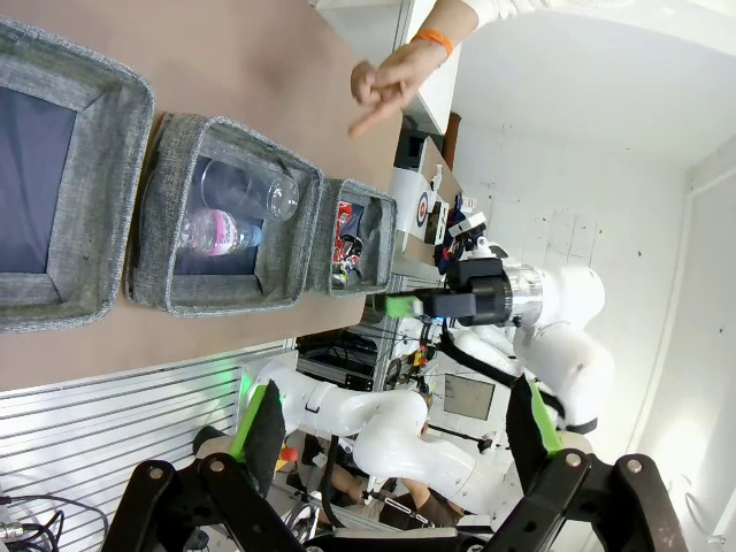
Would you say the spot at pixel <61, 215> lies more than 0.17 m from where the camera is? Yes.
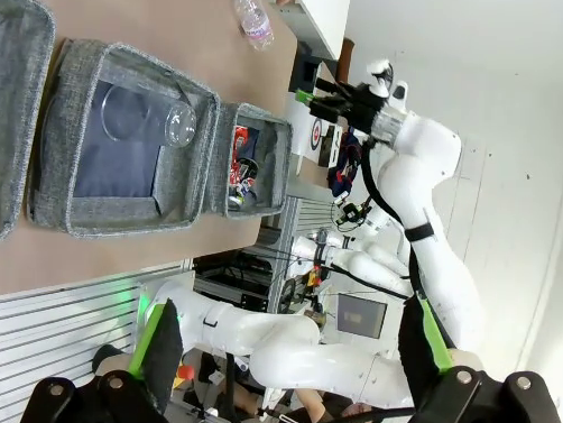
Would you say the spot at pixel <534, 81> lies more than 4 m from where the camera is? No.
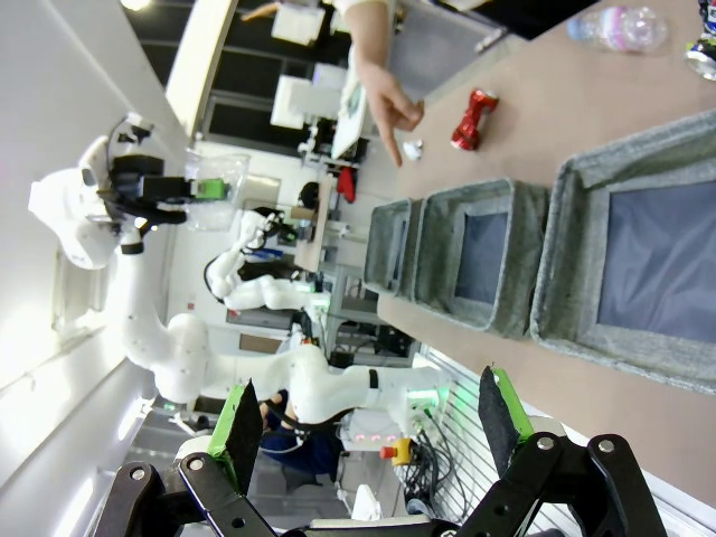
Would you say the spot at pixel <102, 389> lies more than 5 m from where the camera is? No.
